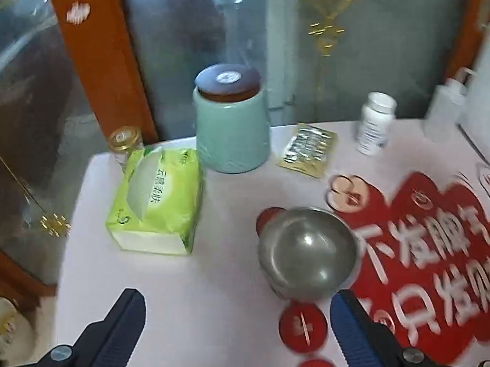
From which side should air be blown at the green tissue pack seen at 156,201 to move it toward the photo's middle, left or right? left
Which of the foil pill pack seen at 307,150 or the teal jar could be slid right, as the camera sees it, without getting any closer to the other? the foil pill pack
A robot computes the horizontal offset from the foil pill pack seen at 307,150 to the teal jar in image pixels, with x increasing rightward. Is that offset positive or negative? negative
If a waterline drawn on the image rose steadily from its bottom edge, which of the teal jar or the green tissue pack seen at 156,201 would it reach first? the green tissue pack
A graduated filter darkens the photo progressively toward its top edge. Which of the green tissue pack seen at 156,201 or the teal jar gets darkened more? the teal jar
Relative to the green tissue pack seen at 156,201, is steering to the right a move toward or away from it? away from
